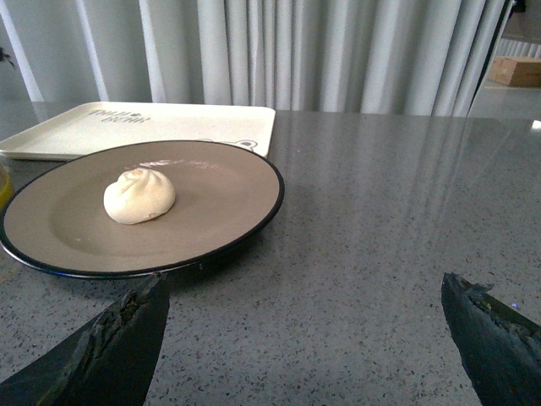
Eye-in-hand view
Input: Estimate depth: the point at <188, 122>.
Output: Its depth is about 620mm.
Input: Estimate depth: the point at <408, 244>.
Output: Its depth is about 305mm.
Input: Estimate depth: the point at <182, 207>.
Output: Its depth is about 313mm.
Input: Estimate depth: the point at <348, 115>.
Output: Its depth is about 682mm.
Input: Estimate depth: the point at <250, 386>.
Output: Its depth is about 187mm.
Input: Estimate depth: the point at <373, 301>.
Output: Its depth is about 243mm.
